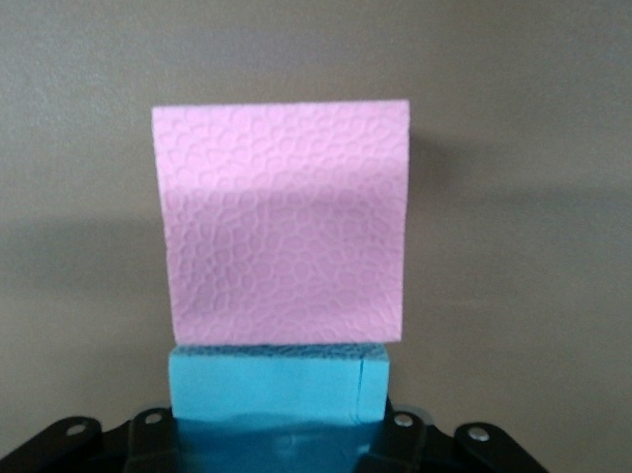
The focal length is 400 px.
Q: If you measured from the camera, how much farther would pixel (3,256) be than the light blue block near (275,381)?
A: around 6cm
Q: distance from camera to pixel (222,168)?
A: around 9cm
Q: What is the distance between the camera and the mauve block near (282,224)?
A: around 9cm
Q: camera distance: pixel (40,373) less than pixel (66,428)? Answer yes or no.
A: no
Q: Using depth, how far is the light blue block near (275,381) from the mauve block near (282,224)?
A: around 4cm
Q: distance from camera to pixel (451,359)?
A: around 17cm
